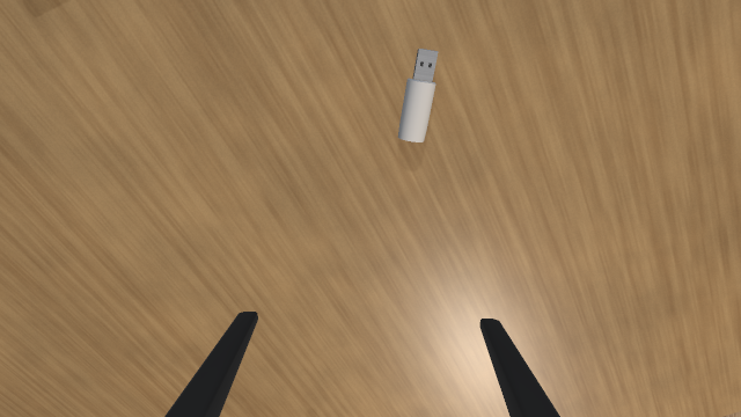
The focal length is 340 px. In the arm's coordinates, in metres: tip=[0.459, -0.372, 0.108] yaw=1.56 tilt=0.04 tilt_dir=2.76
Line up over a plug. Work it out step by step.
Plug: at (418, 97)
Going straight down, the gripper lands at: (369, 218)
Error right in the image ≈ 0.019 m
Error up in the image ≈ 0.062 m
Image right, in the arm's axes = (cos(yaw), sin(yaw)) = (cos(1.56), sin(1.56)) = (0.011, 1.000)
Image up, in the arm's axes = (-sin(yaw), cos(yaw)) = (-1.000, 0.011)
Move = error right × image right + error up × image up = 0.019 × (0.011, 1.000) + 0.062 × (-1.000, 0.011) = (-0.062, 0.020) m
Target = tip + move = (0.459, -0.372) + (-0.062, 0.020) = (0.397, -0.352) m
Distance to move = √((-0.062)² + 0.020²) = 0.065 m
Lined up already (within 0.02 m)? 0.065 ≥ 0.02, so no
